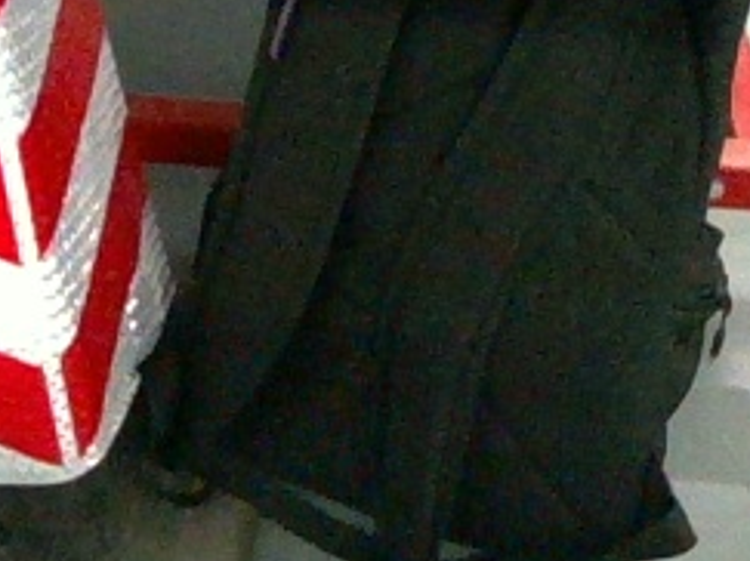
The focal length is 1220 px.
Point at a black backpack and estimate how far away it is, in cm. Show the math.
Pixel: (504, 174)
Endpoints: (216, 179), (716, 257)
Span in the image = √((716 - 216)² + (257 - 179)²) = 506 px
Actual span ≈ 29.4 cm
Depth = focal length × actual span / span in the image = 1220 × 29.4 / 506 = 70.9 cm
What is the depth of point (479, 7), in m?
0.67
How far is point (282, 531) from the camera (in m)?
0.79
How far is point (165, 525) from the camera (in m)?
0.76
